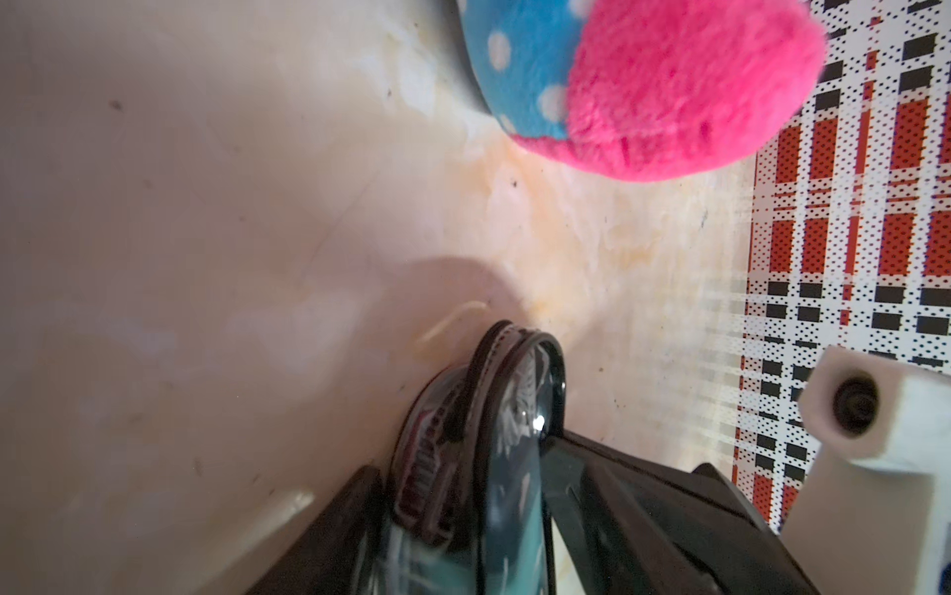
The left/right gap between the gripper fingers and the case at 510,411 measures 0.009 metres to the right.
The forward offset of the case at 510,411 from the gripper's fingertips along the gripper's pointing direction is 0.009 metres.
